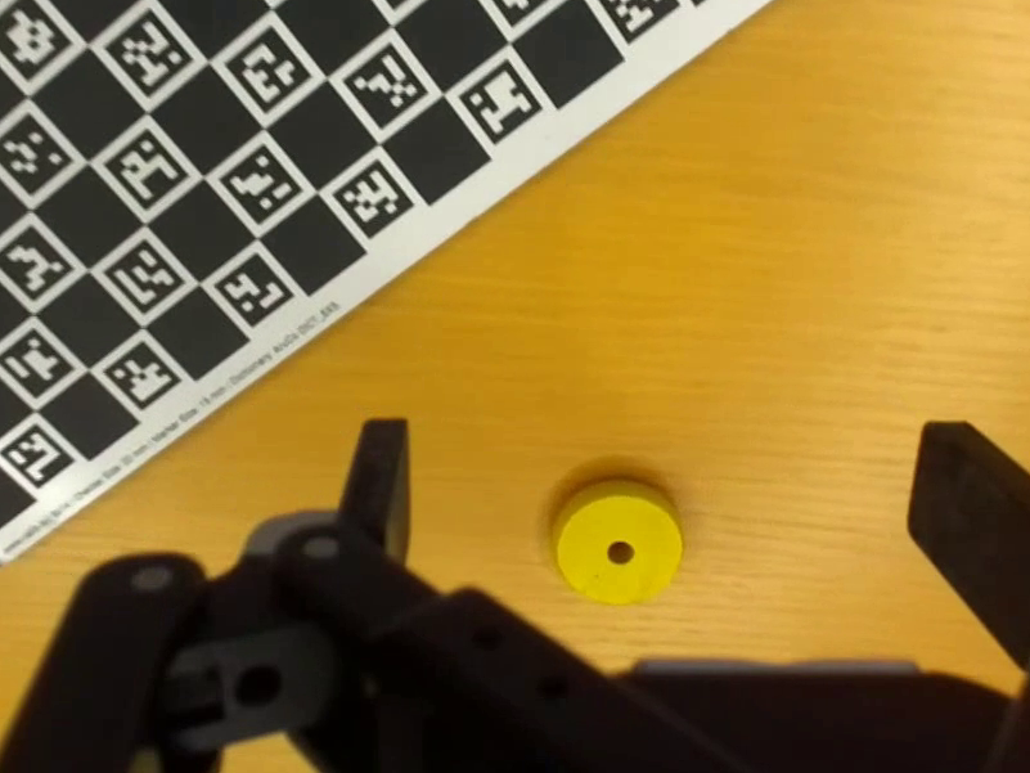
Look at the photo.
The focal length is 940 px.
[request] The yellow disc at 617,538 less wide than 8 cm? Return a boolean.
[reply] True
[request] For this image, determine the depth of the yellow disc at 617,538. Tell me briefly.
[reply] About 26 cm.
